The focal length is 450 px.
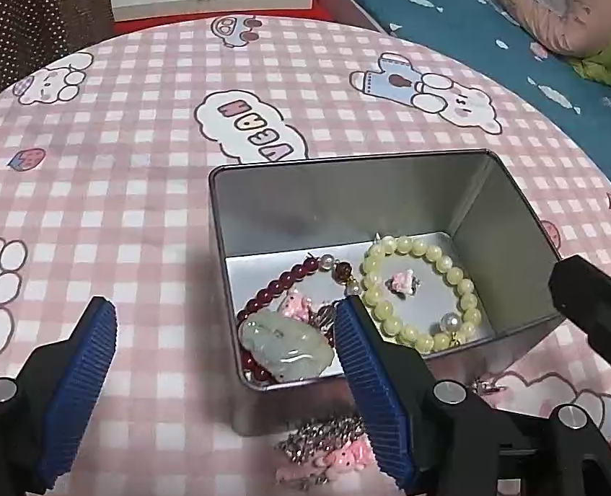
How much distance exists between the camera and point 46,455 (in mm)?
62

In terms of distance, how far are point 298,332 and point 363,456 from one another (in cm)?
6.4

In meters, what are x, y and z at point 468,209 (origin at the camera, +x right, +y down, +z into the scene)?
(0.092, -0.019, 0.238)

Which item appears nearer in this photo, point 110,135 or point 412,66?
point 110,135

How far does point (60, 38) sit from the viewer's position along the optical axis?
631mm

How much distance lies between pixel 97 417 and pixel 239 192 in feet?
0.389

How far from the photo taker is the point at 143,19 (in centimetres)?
111.0

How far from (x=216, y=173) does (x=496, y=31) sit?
4.404ft

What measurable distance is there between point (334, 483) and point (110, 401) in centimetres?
10.4

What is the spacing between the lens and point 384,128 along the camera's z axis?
32.0 centimetres

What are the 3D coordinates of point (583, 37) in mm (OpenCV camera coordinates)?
(877, -584, 1046)

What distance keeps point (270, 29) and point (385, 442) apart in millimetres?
395

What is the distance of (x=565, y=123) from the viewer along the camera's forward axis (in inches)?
36.24

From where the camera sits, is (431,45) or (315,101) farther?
(431,45)

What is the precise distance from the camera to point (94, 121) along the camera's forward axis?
28.0 centimetres

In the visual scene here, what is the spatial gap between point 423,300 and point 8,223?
0.239 m

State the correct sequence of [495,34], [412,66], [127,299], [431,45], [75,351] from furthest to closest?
[495,34] > [431,45] > [412,66] > [127,299] > [75,351]

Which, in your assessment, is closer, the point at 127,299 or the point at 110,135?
the point at 127,299

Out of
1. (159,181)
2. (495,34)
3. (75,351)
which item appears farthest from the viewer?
(495,34)

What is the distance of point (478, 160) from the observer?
21.4 cm

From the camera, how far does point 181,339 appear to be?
0.660 ft

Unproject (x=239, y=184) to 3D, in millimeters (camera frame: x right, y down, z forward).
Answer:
(-28, -27, 185)

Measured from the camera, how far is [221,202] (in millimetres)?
191
